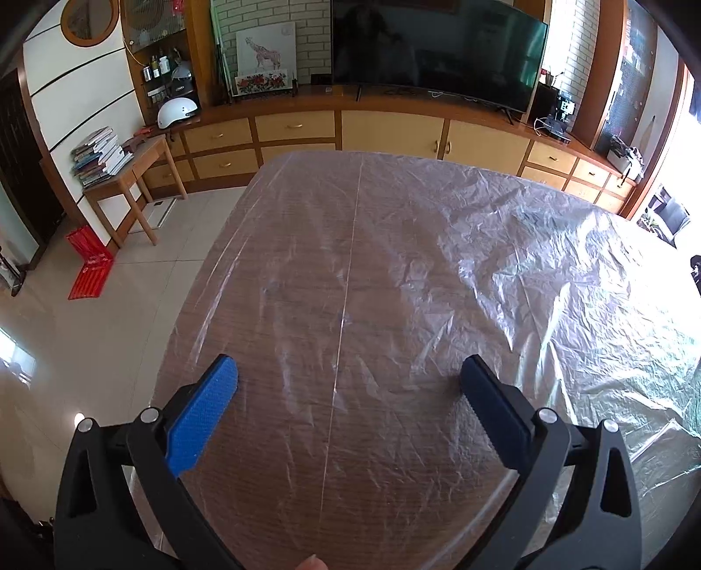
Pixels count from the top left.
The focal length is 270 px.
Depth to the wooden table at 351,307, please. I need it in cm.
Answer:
Its depth is about 12.8 centimeters.
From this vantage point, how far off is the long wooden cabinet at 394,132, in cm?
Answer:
Somewhere near 123.4 centimeters.
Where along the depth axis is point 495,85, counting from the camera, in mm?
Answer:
Close to 1049 millimeters.
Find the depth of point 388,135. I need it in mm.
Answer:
I'd say 1254 millimeters.
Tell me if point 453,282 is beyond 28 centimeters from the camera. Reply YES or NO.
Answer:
NO
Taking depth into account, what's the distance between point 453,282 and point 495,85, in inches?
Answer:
Close to 66.5 inches.
